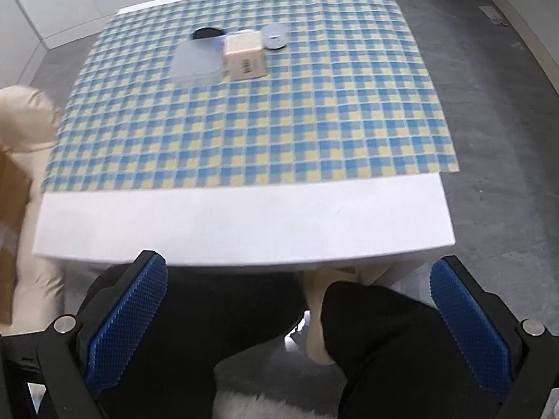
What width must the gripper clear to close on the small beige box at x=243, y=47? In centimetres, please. 5.4
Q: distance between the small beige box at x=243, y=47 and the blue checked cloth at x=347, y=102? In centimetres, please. 15.6
